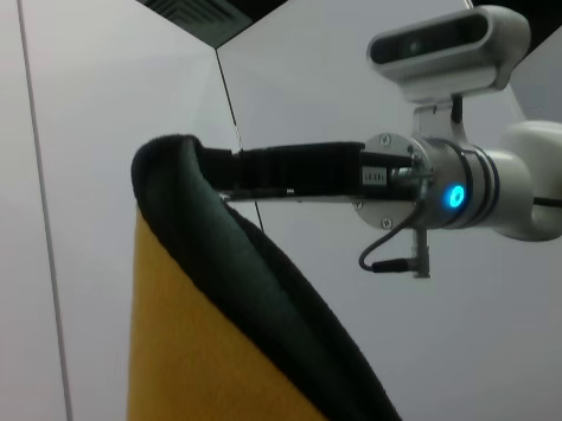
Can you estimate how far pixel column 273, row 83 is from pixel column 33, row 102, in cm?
42.6 cm
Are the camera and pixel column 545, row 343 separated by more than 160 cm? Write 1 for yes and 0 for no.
0
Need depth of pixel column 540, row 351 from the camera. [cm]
80.5 cm
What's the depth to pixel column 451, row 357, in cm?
85.4 cm
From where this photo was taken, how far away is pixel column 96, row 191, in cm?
79.6 cm
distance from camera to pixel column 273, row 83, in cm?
111.1 cm
